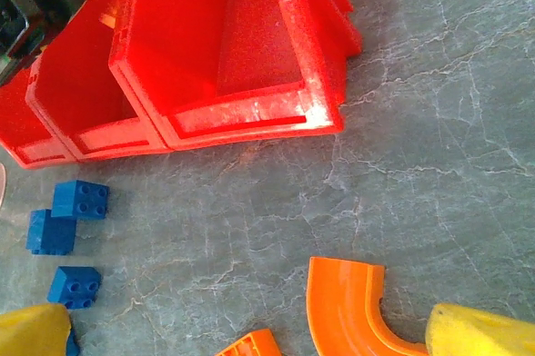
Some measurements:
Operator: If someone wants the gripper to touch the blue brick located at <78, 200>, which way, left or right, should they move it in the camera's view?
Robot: Left
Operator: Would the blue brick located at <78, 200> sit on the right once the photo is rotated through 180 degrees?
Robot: Yes
